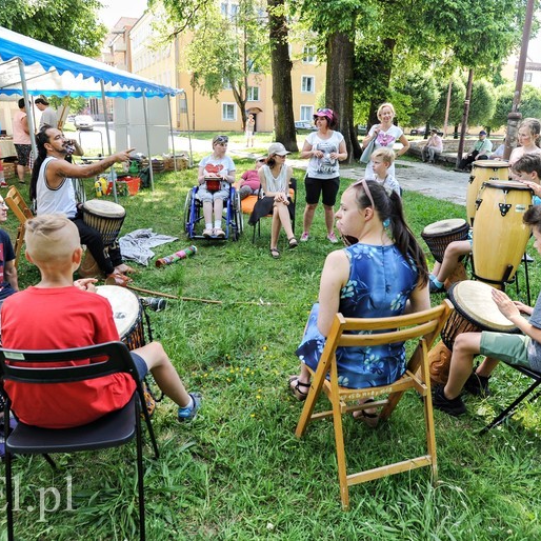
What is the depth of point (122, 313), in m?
2.549
